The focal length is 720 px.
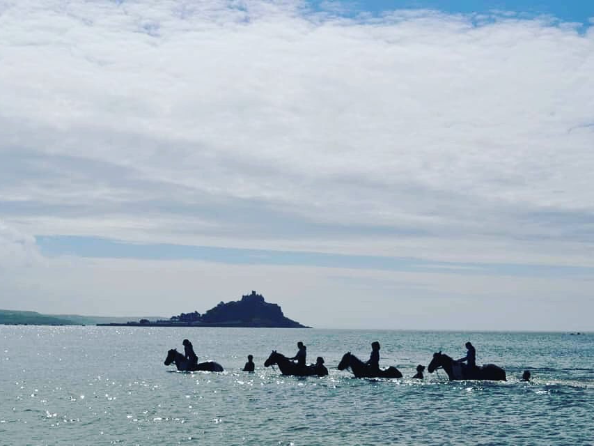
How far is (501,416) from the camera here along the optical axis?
34.9m

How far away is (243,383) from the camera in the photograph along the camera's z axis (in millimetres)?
51199

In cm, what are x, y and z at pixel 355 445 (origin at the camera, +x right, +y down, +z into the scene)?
(223, 849, 2765)

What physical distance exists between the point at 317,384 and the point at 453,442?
2219 centimetres

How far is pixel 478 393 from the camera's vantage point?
4389 centimetres

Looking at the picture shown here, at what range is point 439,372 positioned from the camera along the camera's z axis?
59.8m

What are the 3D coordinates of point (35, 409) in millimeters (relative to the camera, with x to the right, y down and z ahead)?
(-13363, 9543, 37033)

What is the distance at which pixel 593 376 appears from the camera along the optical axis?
59.3m

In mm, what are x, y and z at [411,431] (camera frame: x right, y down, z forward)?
(4910, 8894, 31003)

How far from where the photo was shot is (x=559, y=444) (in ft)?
93.6

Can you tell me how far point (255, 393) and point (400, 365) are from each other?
3353 cm

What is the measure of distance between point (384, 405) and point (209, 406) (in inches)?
365

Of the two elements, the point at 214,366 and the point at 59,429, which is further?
the point at 214,366

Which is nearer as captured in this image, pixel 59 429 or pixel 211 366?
pixel 59 429

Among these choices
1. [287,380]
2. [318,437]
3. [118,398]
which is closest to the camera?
[318,437]

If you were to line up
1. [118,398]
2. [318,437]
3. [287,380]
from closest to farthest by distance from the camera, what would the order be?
[318,437] → [118,398] → [287,380]

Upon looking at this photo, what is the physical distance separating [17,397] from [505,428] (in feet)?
91.3

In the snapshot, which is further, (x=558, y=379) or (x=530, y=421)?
(x=558, y=379)

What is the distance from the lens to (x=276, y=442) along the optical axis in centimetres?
2807

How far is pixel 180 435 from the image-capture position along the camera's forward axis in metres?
29.6

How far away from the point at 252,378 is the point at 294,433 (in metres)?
25.9

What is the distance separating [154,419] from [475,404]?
17.1 m

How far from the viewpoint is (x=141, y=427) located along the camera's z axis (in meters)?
31.5
